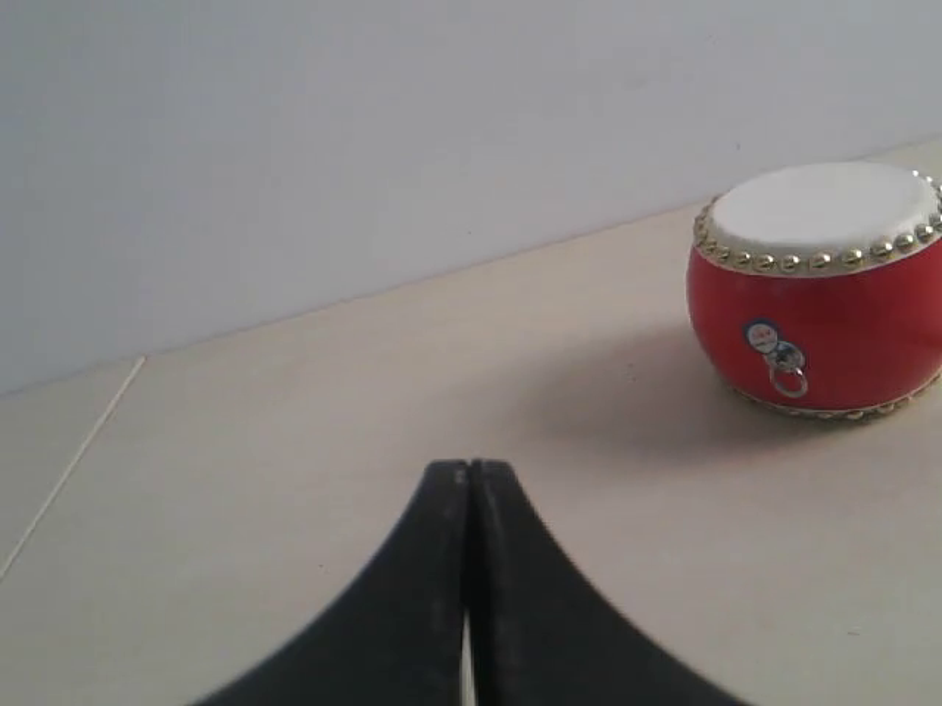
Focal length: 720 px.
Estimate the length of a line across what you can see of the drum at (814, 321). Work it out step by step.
Physical size ≈ 14.1 cm
Endpoints: (814, 165), (814, 416)
Apparent size = 416 − 165 = 251 px
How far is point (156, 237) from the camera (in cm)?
66.0
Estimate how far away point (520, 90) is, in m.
0.609
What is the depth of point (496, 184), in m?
0.651
